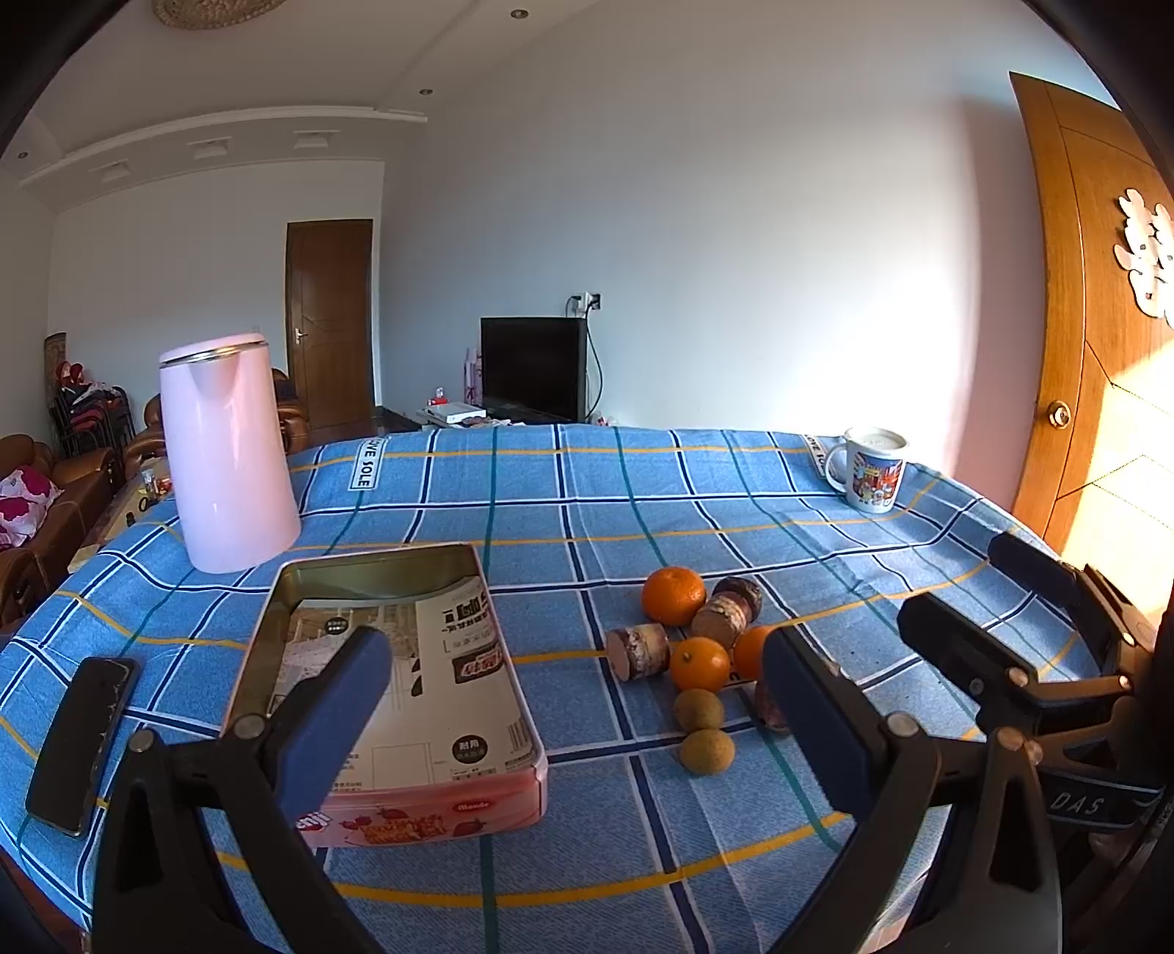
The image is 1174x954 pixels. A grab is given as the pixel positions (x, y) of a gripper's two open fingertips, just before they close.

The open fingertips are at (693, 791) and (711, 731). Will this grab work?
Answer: Yes

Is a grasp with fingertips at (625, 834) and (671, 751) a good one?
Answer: No

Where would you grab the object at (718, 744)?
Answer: [[690, 801], [718, 724]]

